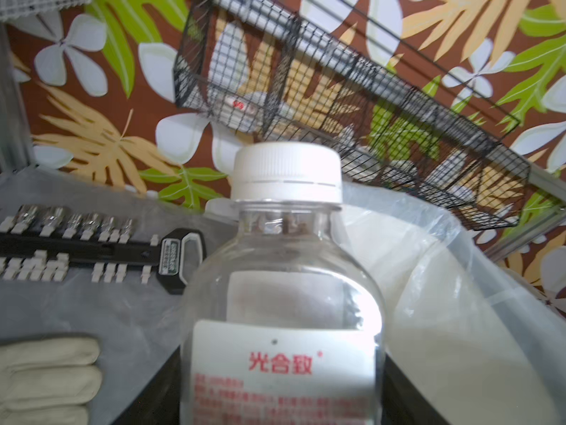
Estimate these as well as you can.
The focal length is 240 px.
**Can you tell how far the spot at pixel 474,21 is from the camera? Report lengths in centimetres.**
36.3 centimetres

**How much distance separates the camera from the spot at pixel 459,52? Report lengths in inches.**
15.3 inches

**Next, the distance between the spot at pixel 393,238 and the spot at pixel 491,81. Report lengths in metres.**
0.330 metres

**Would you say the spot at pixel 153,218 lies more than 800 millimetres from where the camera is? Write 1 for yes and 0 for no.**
0

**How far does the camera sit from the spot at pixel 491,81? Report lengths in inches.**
16.6 inches

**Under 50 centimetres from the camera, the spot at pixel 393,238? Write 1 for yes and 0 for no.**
1

